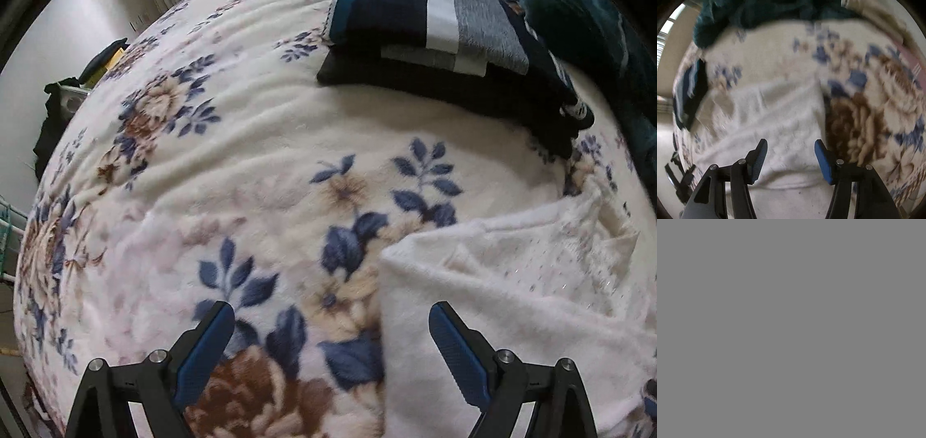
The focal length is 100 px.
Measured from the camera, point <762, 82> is 0.218 meters away.
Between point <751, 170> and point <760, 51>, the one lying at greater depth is point <760, 51>.
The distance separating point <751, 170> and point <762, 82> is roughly 0.194 meters.
